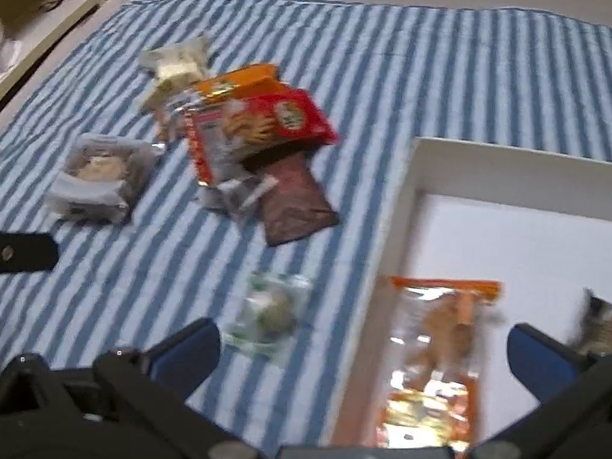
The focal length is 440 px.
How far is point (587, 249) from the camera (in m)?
0.284
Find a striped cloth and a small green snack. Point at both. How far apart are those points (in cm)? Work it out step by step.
Striped cloth: at (507, 76), depth ≈ 40.7 cm
Small green snack: at (274, 303), depth ≈ 26.0 cm
Difference across the image ≈ 27.4 cm
Depth difference = 40.7 − 26.0 = 14.7 cm
Straight-line distance = √(difference across the image² + depth difference²) = √(27.4² + 14.7²) = 31.1 cm
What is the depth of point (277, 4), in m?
0.509
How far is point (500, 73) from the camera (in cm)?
40.9
